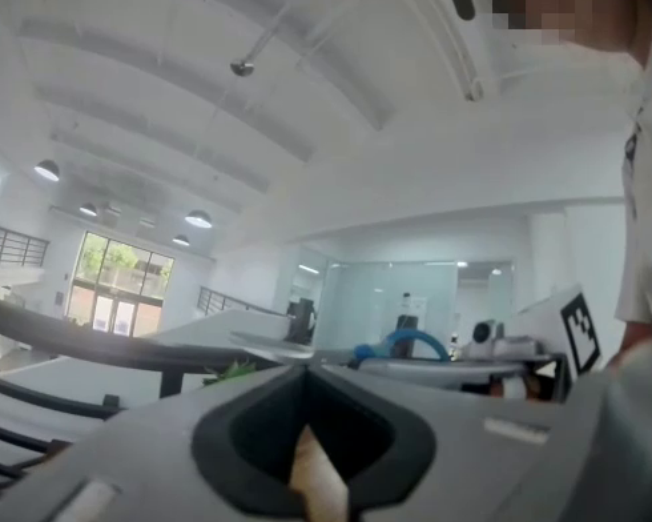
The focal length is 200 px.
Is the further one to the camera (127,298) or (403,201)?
(127,298)

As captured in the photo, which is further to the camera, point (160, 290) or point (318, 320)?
point (160, 290)

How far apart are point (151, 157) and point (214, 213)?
7.375 ft

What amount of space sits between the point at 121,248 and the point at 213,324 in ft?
18.105

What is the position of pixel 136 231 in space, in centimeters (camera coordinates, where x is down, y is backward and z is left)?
(-90.9, -420.3, 530.9)

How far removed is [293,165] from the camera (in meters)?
3.685

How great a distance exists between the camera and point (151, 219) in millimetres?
4468

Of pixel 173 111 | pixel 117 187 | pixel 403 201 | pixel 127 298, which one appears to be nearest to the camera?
pixel 403 201

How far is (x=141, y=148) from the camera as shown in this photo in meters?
2.852

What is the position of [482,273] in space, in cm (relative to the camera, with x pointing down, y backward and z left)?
(20.3, -315.4, -276.8)

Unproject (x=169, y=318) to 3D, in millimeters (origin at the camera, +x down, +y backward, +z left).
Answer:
(1815, -5001, 4830)

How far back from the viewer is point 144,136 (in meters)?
2.491

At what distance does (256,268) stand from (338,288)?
6.264ft

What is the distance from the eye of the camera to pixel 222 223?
5.484 metres

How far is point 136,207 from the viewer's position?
13.546ft

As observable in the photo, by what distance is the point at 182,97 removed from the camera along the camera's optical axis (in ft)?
6.842

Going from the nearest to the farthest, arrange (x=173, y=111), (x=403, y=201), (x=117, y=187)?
(x=403, y=201)
(x=173, y=111)
(x=117, y=187)

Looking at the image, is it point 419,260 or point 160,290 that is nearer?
point 419,260

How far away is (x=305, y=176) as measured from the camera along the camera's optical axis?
3380 millimetres

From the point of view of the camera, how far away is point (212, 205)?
4.741 meters

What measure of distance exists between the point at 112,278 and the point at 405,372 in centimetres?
741.0

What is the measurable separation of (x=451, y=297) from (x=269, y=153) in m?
4.033

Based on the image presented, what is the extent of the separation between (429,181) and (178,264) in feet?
21.680
